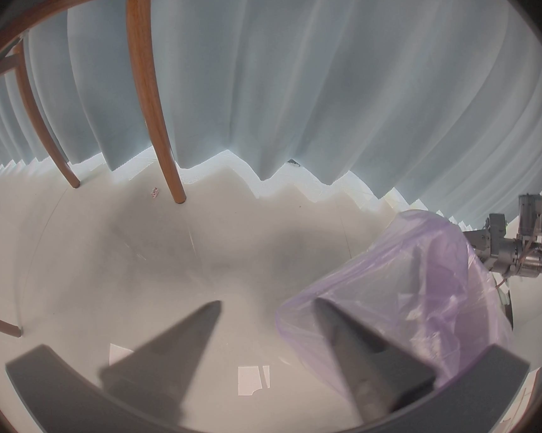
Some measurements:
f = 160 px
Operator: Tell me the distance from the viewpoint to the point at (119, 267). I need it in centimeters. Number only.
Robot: 22.6
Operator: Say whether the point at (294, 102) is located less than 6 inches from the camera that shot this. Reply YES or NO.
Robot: NO
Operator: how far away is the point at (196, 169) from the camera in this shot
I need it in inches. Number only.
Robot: 15.7
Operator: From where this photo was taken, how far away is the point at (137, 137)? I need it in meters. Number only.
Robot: 0.312
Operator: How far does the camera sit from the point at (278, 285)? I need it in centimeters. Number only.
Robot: 29.5
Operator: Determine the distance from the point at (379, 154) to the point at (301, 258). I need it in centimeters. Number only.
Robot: 38.0
